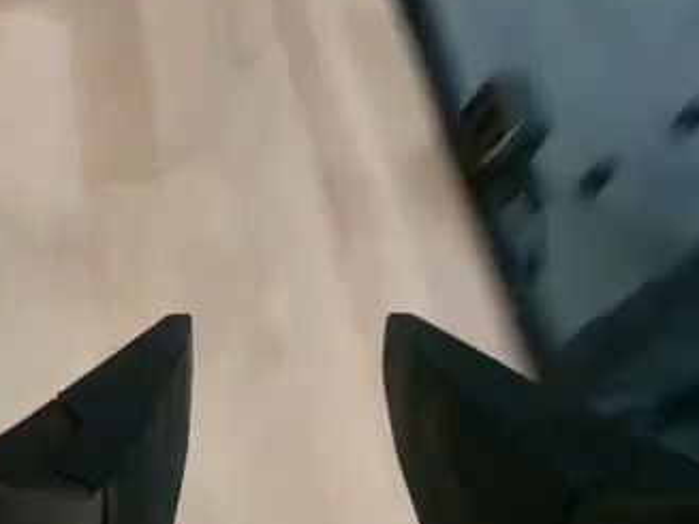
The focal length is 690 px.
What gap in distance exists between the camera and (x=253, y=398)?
36.6cm

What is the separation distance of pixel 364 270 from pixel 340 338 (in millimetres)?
47

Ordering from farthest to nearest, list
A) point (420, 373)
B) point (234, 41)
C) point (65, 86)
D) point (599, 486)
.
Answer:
point (234, 41) > point (65, 86) > point (420, 373) > point (599, 486)

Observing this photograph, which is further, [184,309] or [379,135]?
[379,135]

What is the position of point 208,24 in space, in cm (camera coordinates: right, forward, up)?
(-9.6, 45.8, 16.2)

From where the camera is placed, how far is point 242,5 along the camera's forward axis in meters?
0.477

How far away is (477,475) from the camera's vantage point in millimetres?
81

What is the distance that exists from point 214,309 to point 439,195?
17.3 cm

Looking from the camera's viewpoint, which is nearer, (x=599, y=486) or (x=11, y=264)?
(x=599, y=486)

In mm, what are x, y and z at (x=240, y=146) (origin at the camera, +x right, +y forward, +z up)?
(-69, 427, 72)

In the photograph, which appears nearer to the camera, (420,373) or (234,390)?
(420,373)

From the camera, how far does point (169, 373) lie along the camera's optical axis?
0.268ft

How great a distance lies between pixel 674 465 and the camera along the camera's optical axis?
2.75 inches

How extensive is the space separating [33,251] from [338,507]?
0.209 meters

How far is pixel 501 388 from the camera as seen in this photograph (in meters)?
0.085

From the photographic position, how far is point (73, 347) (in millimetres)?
340

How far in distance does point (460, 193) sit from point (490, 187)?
0.023 m

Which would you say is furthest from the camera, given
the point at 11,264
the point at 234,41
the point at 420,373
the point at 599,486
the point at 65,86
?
the point at 234,41

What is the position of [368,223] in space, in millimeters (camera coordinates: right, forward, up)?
(10, 438, 24)

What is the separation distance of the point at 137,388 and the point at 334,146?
1.270 feet

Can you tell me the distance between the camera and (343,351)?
39.6 centimetres

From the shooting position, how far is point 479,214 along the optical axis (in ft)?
1.545

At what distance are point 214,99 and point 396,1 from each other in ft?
0.602
